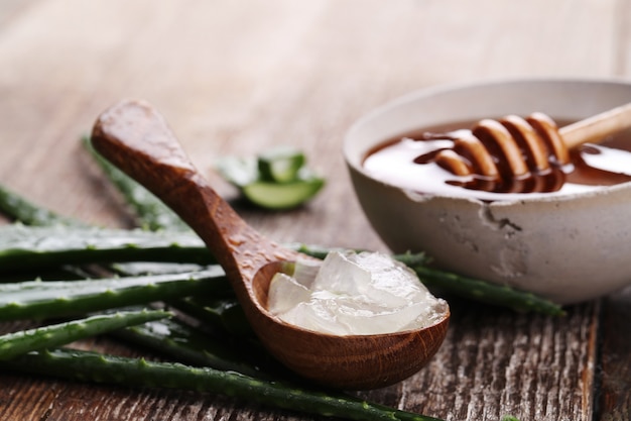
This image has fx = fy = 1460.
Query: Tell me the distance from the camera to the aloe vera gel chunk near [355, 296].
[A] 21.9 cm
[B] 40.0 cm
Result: B
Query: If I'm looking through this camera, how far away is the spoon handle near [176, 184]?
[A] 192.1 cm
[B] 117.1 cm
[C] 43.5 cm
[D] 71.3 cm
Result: C
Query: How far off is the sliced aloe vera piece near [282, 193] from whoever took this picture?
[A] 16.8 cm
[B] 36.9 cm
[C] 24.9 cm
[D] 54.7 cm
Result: D
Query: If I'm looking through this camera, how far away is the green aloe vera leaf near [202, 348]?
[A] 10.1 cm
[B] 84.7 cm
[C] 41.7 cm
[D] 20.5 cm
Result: C
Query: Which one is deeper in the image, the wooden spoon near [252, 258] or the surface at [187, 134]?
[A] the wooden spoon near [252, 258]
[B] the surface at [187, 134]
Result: B
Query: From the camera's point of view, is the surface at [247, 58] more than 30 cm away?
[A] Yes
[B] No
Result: A
